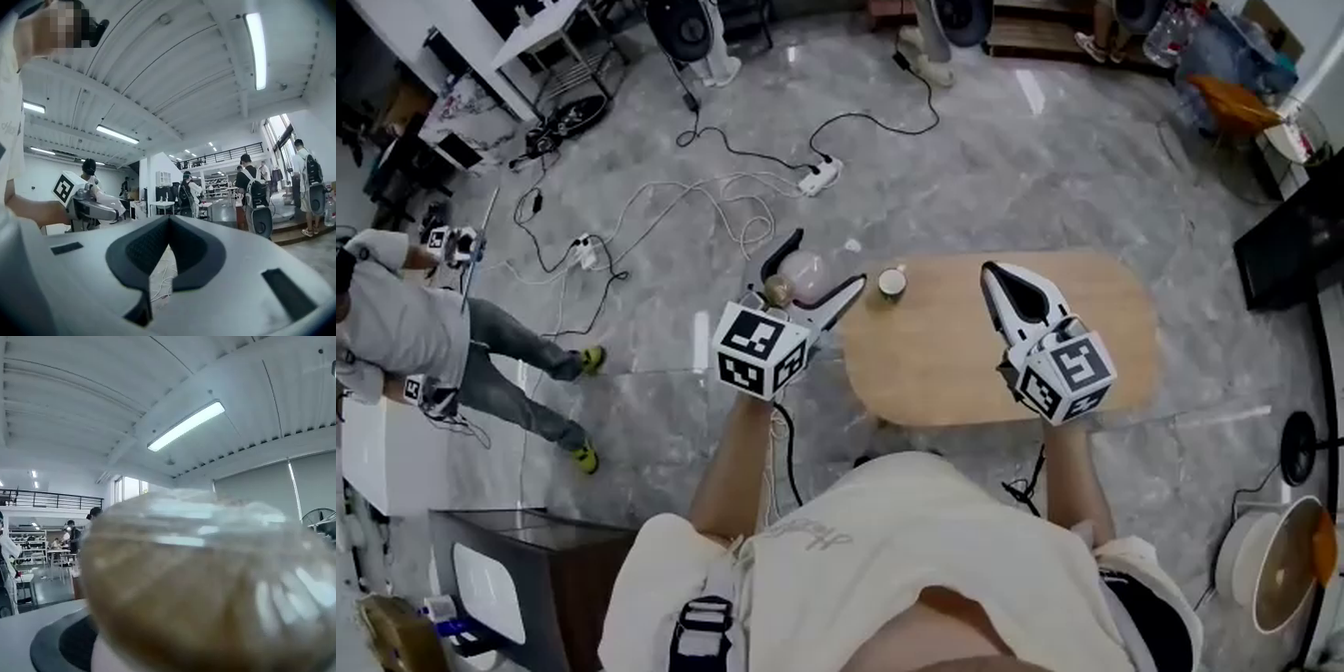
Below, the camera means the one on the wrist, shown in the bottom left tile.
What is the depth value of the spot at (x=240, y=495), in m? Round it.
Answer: 2.89 meters
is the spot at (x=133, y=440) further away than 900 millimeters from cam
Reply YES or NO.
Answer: YES
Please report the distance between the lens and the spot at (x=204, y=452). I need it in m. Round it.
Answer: 2.90 meters
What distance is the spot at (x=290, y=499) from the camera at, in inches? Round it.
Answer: 84 inches
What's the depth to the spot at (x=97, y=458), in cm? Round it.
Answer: 260 centimeters
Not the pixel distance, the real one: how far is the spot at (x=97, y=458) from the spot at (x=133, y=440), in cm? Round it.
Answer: 100 centimeters
